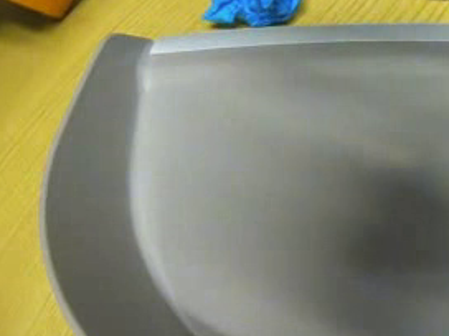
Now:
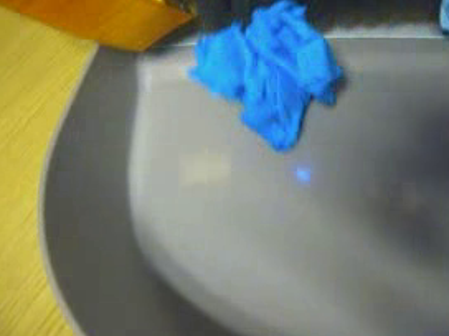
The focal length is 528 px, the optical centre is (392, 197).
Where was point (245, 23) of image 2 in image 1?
moved
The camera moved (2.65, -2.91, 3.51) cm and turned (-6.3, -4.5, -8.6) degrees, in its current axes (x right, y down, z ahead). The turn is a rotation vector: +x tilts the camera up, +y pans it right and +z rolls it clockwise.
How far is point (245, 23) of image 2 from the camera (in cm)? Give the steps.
Match in image 1: it moved, so can't triangulate
Depth ≈ 16.9 cm
